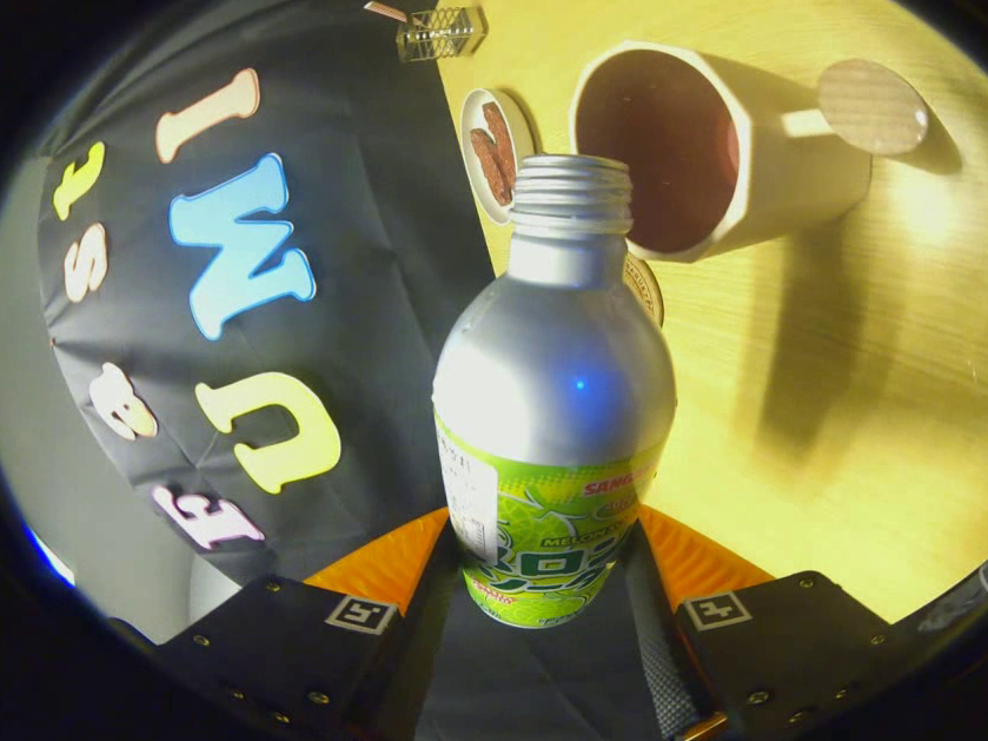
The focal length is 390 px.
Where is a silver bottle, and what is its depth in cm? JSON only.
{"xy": [554, 370], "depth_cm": 7.7}
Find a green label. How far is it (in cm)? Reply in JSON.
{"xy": [543, 517], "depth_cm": 8.9}
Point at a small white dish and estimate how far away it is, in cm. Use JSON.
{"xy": [485, 97], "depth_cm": 33.7}
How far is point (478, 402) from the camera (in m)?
0.080
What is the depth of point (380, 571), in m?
0.092
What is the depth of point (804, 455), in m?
0.205
